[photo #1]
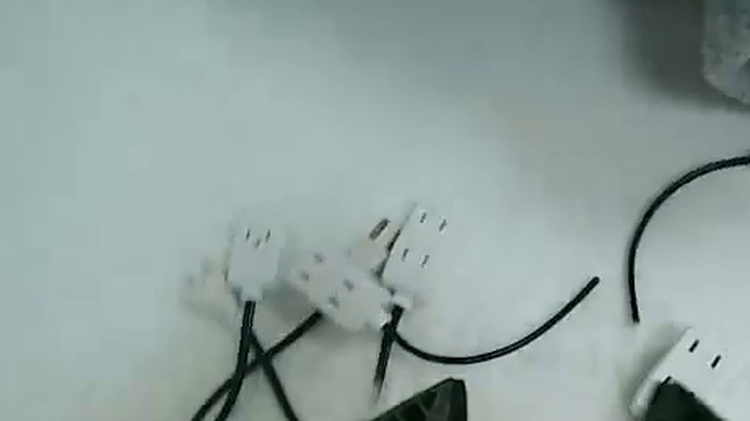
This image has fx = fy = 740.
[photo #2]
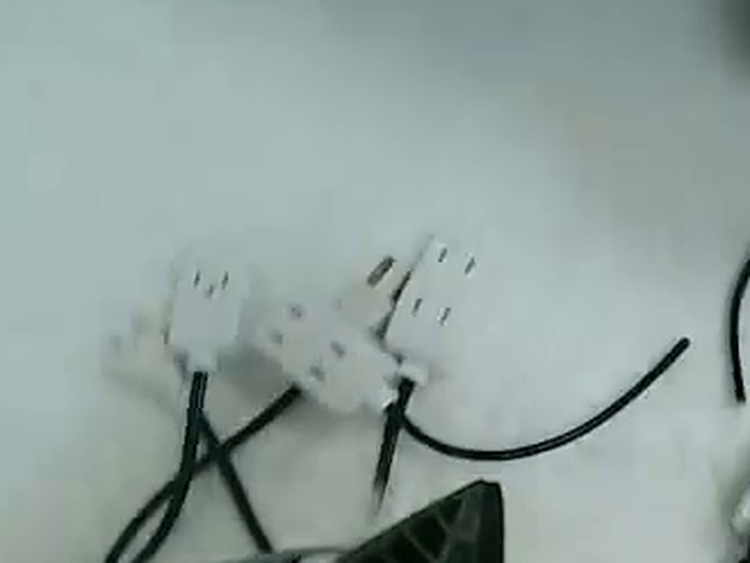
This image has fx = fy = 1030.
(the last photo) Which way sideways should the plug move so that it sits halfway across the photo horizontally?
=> right
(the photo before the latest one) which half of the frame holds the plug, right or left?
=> left
